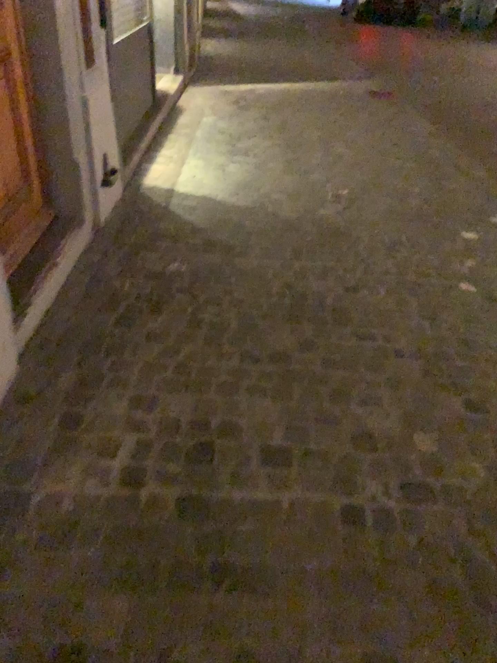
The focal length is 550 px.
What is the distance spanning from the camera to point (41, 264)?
7.97 feet

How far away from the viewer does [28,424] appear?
68.7 inches

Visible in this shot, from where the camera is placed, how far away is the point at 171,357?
2.11 m

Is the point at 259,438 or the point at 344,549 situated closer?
the point at 344,549

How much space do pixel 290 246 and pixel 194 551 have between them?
1977mm

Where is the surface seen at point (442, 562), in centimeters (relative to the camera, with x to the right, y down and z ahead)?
(52, 63, 146)

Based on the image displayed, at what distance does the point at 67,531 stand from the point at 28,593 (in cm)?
18

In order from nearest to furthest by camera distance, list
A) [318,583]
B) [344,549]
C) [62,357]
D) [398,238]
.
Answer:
1. [318,583]
2. [344,549]
3. [62,357]
4. [398,238]

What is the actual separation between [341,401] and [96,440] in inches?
33.6

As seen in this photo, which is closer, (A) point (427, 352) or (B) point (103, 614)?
(B) point (103, 614)

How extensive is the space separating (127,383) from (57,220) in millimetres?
1282

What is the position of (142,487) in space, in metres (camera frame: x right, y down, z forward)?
(-0.30, 0.47, 1.58)

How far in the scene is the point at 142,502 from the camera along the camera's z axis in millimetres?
1538

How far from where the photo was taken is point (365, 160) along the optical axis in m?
4.63

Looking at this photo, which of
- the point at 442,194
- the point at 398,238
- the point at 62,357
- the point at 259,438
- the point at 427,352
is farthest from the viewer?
the point at 442,194

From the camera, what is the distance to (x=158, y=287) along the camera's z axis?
2.56m

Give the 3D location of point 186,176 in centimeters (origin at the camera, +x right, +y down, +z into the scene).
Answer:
(-44, -106, 396)

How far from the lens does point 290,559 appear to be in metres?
1.43

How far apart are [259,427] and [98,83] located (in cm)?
207

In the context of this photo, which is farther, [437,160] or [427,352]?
[437,160]

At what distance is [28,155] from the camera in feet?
8.10

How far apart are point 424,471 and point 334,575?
50 centimetres

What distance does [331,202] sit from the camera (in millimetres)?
3752
